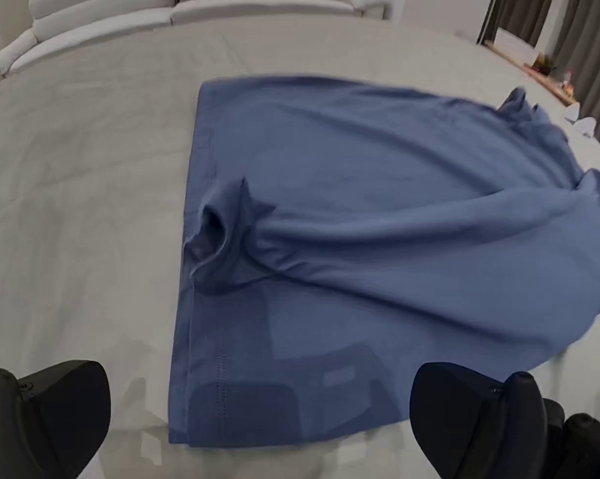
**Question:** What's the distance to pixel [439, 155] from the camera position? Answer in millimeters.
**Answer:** 248 mm

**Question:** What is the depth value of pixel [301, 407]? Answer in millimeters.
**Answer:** 125 mm

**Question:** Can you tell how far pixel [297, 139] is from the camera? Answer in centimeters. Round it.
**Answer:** 23 cm

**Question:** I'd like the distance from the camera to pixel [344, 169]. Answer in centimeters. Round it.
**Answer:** 22 cm

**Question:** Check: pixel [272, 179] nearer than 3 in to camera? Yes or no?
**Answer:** No

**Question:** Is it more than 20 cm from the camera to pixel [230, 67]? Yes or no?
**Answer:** Yes

